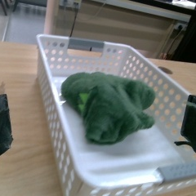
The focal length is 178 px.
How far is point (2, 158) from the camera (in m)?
0.207
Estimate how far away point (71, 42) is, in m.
0.355
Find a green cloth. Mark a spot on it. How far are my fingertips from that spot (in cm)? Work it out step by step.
Where the fingertips would meet: pixel (93, 101), depth ≈ 11.2 cm
Green cloth: pixel (106, 106), depth ≈ 24.3 cm
Ahead = object depth - fingertip depth = 24.3 - 11.2 = 13.1 cm
Right of the fingertips ≈ 3.0 cm
Down from the fingertips ≈ 1.0 cm
Straight-line distance = sqrt(ahead^2 + right^2 + down^2) = sqrt(13.1^2 + 3.0^2 + 1.0^2) = 13.5 cm
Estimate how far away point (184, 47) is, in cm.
146.3
